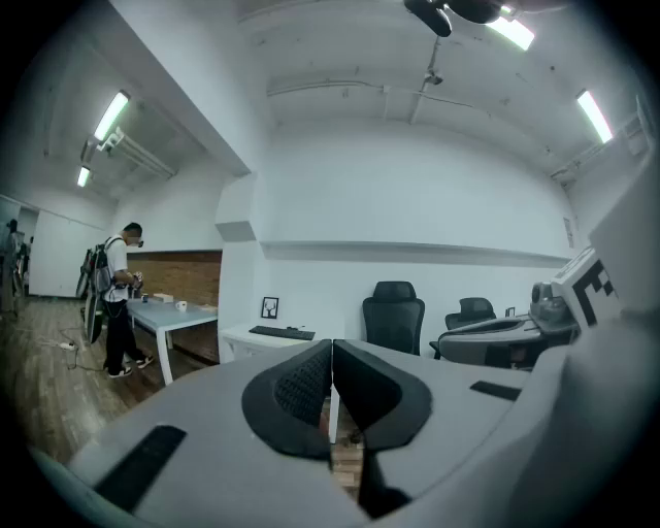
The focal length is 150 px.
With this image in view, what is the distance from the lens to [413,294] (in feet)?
3.945

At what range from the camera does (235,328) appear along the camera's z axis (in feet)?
3.153

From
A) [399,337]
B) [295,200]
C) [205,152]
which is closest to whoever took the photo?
[399,337]

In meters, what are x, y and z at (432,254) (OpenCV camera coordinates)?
(1.009, -0.085, 1.402)

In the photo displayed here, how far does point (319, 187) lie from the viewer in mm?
1393

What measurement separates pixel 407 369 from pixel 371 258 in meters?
1.430

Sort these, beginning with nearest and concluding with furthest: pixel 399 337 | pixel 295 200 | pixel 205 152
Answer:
pixel 399 337 → pixel 295 200 → pixel 205 152

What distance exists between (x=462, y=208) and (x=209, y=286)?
290.1 centimetres

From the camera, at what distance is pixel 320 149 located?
1463 mm

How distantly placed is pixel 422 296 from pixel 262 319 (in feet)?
4.977

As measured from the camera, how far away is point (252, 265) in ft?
4.335

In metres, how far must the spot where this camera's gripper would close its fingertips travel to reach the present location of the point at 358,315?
1.347

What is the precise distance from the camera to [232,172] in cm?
126.3

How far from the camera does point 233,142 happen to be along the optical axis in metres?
0.971

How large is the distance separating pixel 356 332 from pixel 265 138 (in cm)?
226.2

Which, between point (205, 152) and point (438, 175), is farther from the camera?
point (205, 152)

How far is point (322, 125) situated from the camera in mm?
1525

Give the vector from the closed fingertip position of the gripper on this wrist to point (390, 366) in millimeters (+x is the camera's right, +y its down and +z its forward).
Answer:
(21, -3, -45)

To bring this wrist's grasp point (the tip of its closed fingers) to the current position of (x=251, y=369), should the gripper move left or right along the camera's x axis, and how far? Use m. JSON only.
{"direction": "left", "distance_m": 0.047}

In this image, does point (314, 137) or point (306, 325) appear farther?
point (314, 137)

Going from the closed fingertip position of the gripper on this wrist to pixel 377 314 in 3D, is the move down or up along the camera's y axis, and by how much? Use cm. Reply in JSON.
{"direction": "down", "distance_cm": 38.1}

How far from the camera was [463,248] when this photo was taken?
1.287 metres

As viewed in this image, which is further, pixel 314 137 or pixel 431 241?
pixel 314 137

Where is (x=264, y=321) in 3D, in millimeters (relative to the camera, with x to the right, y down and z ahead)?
(-593, 517, 1260)

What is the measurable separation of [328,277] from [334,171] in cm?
104.4

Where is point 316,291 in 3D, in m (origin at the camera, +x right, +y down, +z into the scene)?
(-0.148, 0.268, 1.432)

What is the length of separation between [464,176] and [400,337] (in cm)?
185.2
